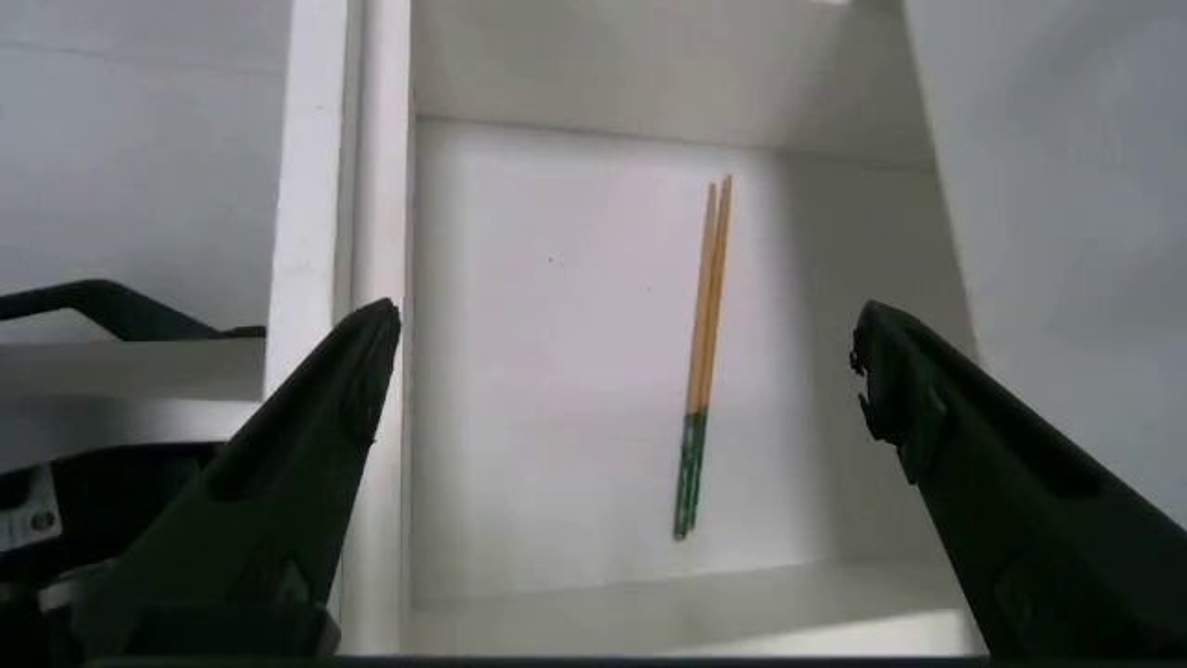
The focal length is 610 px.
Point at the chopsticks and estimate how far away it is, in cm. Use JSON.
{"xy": [700, 353], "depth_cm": 37.6}
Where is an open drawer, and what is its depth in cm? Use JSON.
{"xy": [381, 279], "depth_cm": 21.5}
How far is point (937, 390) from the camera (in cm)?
9.7
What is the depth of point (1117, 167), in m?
0.185
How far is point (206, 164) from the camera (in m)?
0.710
